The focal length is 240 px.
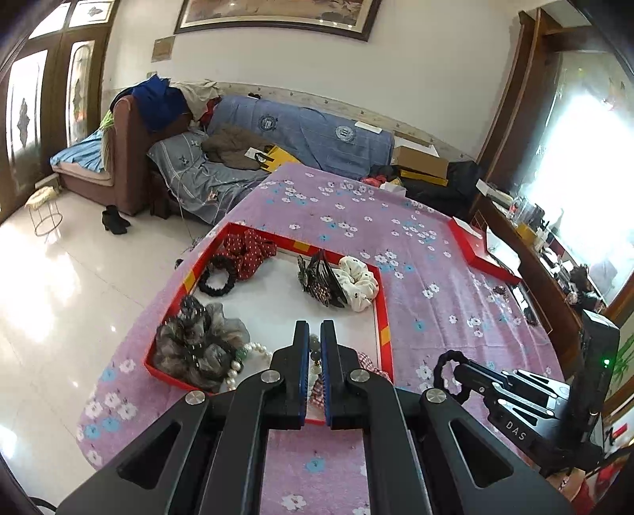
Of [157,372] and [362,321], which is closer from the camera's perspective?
[157,372]

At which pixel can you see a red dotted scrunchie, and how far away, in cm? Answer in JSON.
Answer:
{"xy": [247, 251], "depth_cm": 33.3}

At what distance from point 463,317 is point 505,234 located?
826 mm

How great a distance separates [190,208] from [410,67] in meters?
1.932

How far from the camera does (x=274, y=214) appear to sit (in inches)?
19.45

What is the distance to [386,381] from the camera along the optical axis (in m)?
0.075

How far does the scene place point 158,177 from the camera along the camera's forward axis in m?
1.361

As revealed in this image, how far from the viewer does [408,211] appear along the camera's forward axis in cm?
72.6

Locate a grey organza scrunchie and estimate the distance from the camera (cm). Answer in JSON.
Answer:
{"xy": [198, 348], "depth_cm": 19.6}

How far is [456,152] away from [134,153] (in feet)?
7.954

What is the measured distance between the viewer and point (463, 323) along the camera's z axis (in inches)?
15.52

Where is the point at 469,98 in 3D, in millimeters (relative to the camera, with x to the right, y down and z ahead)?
(1245, -1339, 1323)

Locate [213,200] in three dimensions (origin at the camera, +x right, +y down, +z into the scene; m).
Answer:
(-0.601, -0.378, 1.313)

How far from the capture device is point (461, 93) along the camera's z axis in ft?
4.328

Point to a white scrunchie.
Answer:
[358,283]

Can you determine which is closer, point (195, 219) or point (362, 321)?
point (362, 321)

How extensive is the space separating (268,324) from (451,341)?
30.3cm

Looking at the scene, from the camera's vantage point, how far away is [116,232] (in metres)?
1.296

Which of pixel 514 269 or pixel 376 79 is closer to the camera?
pixel 514 269

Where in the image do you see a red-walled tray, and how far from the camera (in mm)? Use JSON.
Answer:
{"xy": [360, 330], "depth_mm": 325}

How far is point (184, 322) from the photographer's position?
20.2 cm
